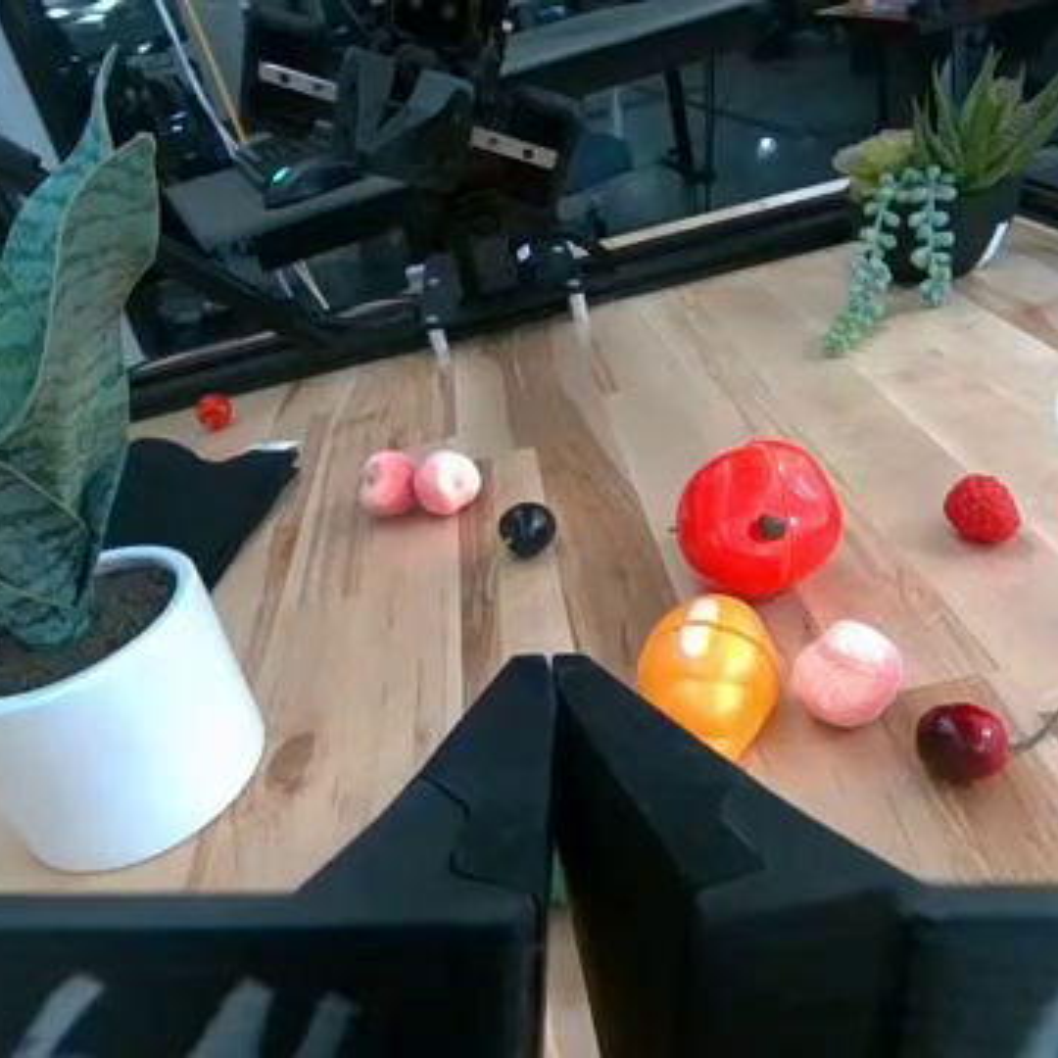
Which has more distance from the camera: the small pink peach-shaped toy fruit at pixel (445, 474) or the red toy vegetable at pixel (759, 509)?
The small pink peach-shaped toy fruit
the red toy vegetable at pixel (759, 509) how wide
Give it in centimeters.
6 centimeters
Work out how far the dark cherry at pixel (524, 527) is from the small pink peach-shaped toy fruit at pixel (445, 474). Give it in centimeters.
7 centimeters
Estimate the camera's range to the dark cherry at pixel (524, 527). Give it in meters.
0.43 meters
